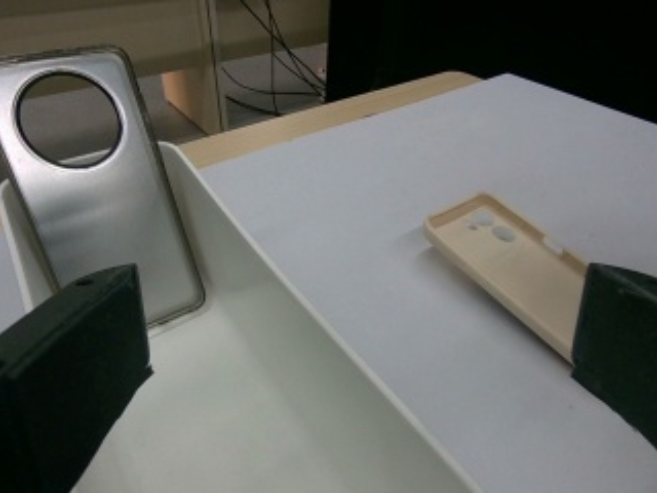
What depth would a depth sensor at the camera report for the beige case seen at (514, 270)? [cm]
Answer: Around 33 cm.
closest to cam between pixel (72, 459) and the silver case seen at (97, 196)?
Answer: Pixel (72, 459).
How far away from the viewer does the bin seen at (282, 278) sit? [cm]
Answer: Around 19 cm.
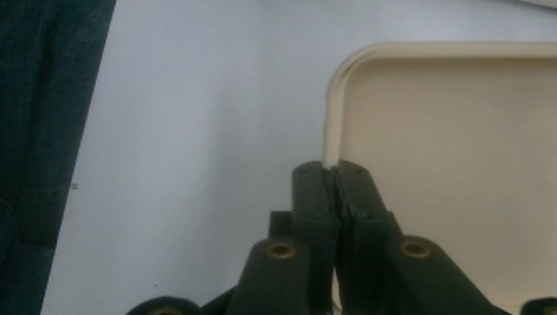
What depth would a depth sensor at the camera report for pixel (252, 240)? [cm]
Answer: Around 17 cm.
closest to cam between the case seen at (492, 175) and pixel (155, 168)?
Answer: The case seen at (492, 175).
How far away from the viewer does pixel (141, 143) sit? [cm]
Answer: Around 18 cm.
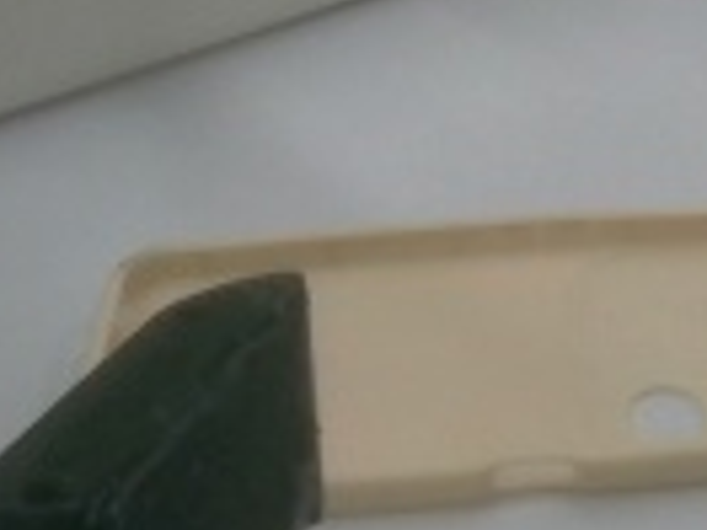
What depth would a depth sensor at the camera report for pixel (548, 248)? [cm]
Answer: Around 29 cm.
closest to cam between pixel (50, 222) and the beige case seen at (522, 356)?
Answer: The beige case seen at (522, 356).
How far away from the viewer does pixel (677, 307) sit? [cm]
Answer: Around 27 cm.
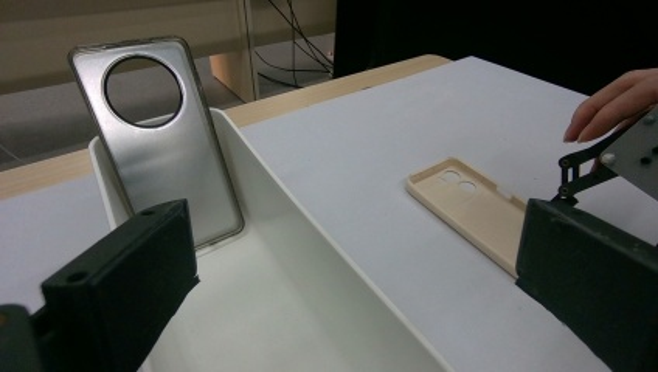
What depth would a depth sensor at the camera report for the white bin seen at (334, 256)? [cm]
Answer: Around 18 cm.
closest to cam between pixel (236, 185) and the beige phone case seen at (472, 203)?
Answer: Pixel (236, 185).
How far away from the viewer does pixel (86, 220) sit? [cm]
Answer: Around 31 cm.
